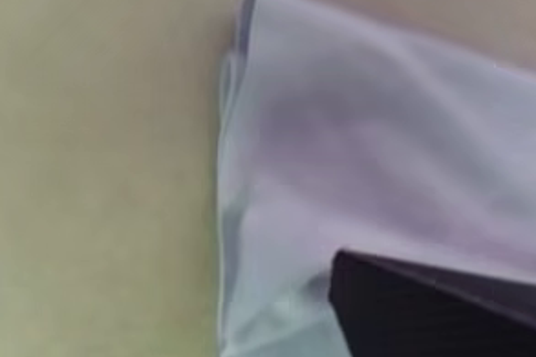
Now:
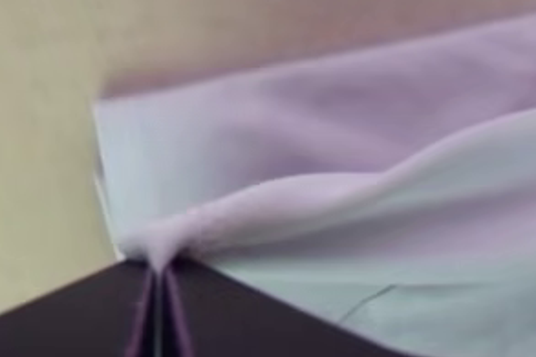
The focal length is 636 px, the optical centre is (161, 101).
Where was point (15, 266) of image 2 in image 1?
[112, 128]
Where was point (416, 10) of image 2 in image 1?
[529, 54]
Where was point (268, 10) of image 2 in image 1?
out of view
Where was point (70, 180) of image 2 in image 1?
[200, 65]
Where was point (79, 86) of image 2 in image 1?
out of view
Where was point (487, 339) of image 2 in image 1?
out of view
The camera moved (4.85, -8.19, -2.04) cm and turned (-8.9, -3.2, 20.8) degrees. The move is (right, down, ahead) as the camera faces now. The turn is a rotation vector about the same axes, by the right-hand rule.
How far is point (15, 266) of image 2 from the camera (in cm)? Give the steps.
Match in image 1: (112, 128)
Lens distortion: too large to triangulate
Estimated depth ≈ 22.8 cm
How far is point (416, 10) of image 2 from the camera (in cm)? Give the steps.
Match in image 1: (529, 54)
Lens distortion: too large to triangulate
Estimated depth ≈ 25.9 cm
